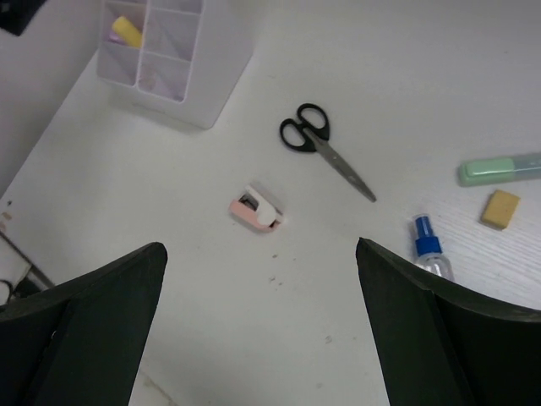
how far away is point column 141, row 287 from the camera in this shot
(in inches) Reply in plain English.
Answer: In this image, the depth of point column 141, row 287 is roughly 4.8in.
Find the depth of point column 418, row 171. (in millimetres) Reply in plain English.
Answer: Measured from the camera, point column 418, row 171 is 366mm away.
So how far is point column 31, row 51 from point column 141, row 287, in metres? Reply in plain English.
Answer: The distance separating point column 31, row 51 and point column 141, row 287 is roughly 0.676m.
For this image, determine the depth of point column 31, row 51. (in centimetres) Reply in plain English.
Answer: From the lens, point column 31, row 51 is about 58.9cm away.
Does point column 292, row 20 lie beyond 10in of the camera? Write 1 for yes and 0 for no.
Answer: 1
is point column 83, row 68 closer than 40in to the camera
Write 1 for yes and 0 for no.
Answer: 1
